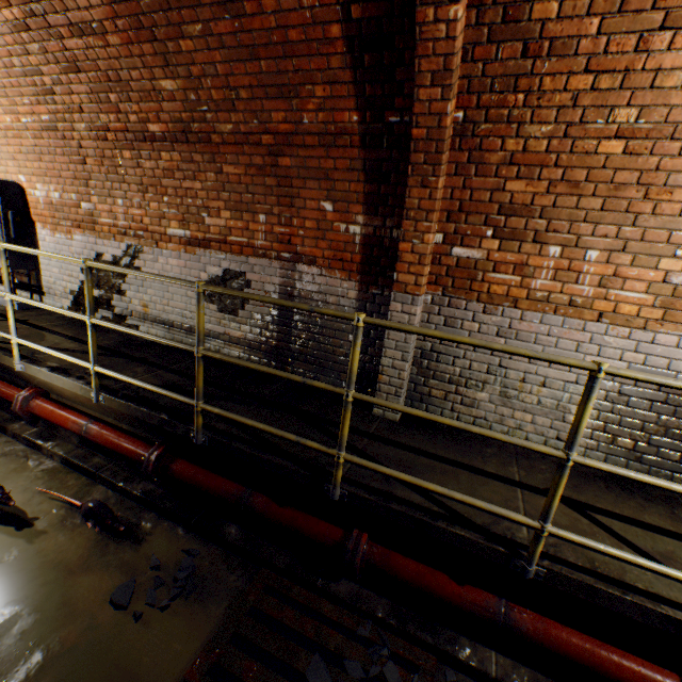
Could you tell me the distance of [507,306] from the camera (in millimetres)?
3014

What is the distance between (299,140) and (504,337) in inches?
104

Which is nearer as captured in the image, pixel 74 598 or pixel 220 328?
pixel 74 598

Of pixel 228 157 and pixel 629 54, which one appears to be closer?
pixel 629 54

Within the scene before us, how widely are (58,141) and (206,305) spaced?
294 centimetres

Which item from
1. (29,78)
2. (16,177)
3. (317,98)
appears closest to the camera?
(317,98)

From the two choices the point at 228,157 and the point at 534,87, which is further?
the point at 228,157

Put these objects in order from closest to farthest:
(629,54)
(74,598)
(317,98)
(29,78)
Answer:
(629,54), (74,598), (317,98), (29,78)

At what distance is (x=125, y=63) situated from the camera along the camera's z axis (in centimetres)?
338

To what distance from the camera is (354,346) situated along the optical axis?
211 centimetres

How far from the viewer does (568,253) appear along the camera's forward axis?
274cm

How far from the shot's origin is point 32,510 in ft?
10.0

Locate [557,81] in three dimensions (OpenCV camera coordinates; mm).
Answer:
(1449, -1734, 2279)

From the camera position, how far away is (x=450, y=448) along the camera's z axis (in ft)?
10.1

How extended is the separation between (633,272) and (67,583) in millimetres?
4840

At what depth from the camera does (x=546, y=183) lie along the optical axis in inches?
104

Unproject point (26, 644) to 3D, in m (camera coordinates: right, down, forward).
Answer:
(-1.97, 1.90, 2.13)

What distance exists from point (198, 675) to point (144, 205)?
4.66 m

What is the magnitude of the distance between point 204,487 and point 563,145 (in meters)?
3.93

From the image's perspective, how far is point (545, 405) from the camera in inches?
121

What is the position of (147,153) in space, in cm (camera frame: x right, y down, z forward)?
(-226, -219, 399)

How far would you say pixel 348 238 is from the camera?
340cm

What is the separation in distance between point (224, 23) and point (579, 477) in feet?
15.7
